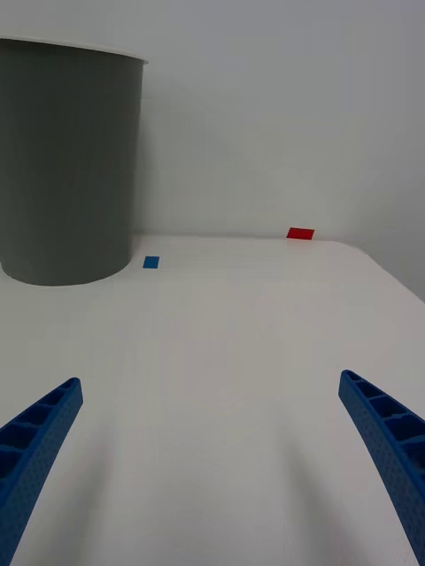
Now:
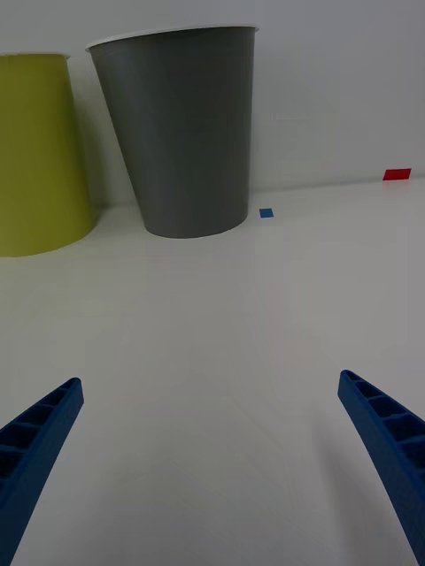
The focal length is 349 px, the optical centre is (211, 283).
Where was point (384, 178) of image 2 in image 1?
[288, 235]
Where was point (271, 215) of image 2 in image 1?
[158, 262]
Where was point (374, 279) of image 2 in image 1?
[235, 370]
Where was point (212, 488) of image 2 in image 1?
out of view
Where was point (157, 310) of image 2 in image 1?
out of view
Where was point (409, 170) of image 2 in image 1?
[313, 231]
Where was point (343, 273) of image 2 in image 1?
[204, 357]
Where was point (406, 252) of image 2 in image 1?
[282, 334]
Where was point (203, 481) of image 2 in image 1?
out of view
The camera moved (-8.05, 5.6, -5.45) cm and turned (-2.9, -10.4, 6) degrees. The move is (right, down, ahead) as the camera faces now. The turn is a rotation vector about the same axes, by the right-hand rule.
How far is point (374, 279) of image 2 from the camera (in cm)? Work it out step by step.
In image 1: (235, 370)
Lens distortion: small
Corrected for the turn = (235, 370) rotated by (2.9, 10.4, -6) degrees = (308, 347)
Disparity in y = 347 - 279 = 68 px
Pixels from centre = 347 - 283 = 64 px
Depth = (focal length * move down - pixels from centre * move ahead) / disparity = (349 * 5.6 - 64 * (-5.45)) / 68 = (1954.4 - (-348.8)) / 68 = 2303.2 / 68 = 33.9 cm
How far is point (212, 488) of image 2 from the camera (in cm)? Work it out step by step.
In image 1: out of view, so can't triangulate
Depth ~ 18.3 cm
